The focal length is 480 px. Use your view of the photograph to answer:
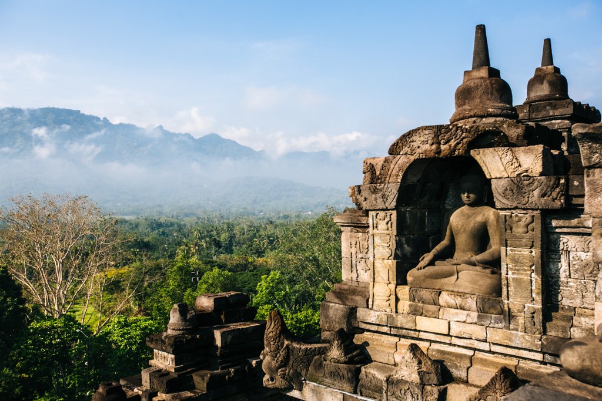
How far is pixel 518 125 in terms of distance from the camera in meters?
5.56

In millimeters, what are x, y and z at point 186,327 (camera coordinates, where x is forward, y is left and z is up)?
(7645, 1810, -2010)

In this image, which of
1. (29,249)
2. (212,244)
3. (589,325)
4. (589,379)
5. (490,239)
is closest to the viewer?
(589,379)

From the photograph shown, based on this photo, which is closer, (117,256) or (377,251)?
(377,251)

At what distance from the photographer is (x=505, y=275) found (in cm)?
552

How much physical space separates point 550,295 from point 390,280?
2.07 metres

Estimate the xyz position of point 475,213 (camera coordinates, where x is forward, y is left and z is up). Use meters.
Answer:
(6.42, -2.32, -0.17)

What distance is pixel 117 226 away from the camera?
32906 mm

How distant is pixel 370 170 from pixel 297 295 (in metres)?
31.9

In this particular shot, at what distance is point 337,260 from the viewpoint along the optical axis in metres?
37.5

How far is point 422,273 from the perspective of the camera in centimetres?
651

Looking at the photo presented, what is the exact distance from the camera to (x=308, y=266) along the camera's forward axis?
127ft

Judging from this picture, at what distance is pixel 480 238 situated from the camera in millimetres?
6359

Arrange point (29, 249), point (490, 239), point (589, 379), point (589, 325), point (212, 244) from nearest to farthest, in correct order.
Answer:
point (589, 379) → point (589, 325) → point (490, 239) → point (29, 249) → point (212, 244)

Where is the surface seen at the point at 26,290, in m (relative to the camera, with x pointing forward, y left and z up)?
(26.89, 15.27, -5.01)

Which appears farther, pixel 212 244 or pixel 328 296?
pixel 212 244

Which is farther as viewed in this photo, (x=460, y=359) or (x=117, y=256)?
(x=117, y=256)

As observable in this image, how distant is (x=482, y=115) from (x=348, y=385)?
4306 mm

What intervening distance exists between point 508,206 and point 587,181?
2.85 feet

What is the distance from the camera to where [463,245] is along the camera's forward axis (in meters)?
6.52

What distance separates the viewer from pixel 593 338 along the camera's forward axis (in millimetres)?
3682

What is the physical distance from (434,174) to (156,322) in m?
20.1

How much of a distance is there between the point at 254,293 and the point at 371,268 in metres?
33.7
